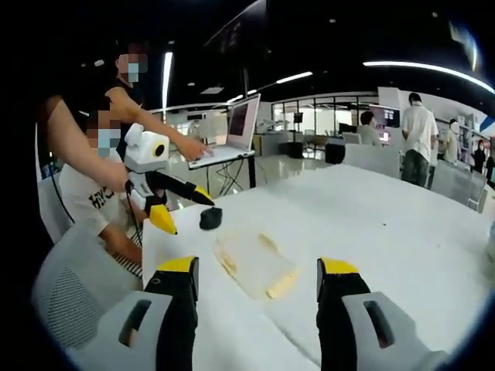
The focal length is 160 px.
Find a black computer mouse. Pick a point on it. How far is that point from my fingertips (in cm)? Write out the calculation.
Where the fingertips would meet: at (267, 254), depth ~ 12.8 cm
Black computer mouse: at (210, 220), depth ~ 42.1 cm
Ahead = object depth - fingertip depth = 42.1 - 12.8 = 29.3 cm
Right of the fingertips ~ -12.5 cm
Down from the fingertips ~ 3.2 cm
Total distance = sqrt(ahead**2 + right**2 + down**2) = sqrt(29.3**2 + (-12.5)**2 + 3.2**2) = 32.0 cm
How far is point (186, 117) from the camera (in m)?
4.83
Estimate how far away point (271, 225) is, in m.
0.42
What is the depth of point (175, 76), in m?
3.12
